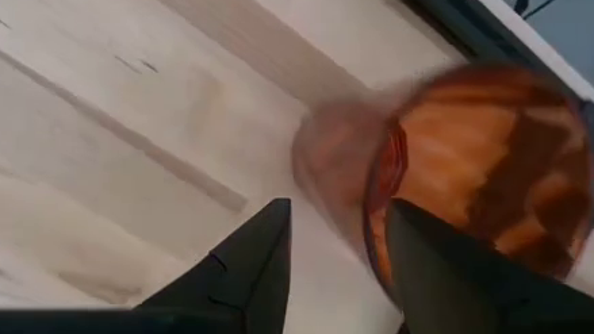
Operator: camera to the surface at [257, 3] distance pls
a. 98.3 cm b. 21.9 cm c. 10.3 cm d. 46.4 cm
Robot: b
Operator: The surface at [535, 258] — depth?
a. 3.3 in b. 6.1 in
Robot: b
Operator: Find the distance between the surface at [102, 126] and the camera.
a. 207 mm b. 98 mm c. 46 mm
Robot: a
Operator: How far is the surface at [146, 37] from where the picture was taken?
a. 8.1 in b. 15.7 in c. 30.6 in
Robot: a
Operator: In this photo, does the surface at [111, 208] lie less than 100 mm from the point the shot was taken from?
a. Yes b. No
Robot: b
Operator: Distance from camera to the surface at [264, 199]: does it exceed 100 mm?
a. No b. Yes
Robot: b
